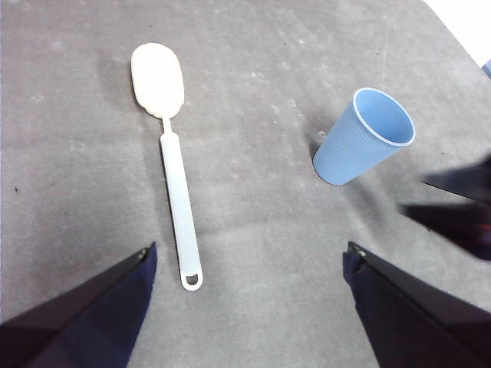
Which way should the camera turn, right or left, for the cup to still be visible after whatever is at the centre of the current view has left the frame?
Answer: Right.
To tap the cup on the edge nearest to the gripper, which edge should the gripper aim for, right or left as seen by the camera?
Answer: Left.
